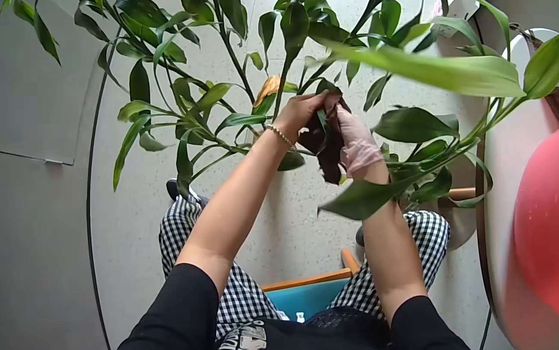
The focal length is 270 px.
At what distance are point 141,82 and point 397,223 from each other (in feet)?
1.669

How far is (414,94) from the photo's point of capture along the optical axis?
101.6cm

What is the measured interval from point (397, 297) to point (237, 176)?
10.99 inches

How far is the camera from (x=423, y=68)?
0.117 metres

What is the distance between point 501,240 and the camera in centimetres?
24.2

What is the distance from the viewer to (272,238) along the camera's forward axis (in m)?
1.018

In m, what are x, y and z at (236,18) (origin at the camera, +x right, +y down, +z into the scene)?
(-0.103, -0.334, 0.499)

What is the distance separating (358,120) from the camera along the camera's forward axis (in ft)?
1.352

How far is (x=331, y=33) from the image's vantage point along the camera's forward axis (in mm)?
413

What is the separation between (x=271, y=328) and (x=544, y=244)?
352 mm

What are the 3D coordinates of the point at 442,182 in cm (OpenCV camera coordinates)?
(21.3, 0.9, 30.3)

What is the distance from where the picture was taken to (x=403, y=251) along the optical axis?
1.105 ft

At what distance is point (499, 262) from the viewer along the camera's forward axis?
0.241 meters

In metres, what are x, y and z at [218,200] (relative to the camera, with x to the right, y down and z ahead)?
(-0.081, 0.032, 0.343)

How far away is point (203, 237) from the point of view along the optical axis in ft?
1.047
